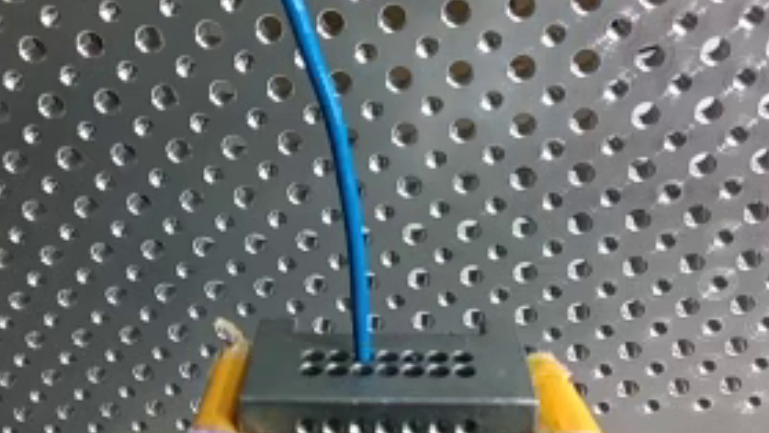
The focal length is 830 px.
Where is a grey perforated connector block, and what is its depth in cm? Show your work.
Pixel: (384, 409)
Opposite edges: (246, 390), (530, 396)
Size in pixels = sqrt((530 - 246)^2 + (396 - 390)^2) = 284 px
Physical size ≈ 4.0 cm
Distance = focal length * physical size / size in pixels = 830 * 4.0 / 284 = 11.7 cm
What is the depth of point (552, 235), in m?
0.30
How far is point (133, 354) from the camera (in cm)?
34.6
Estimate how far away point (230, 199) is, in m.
0.30
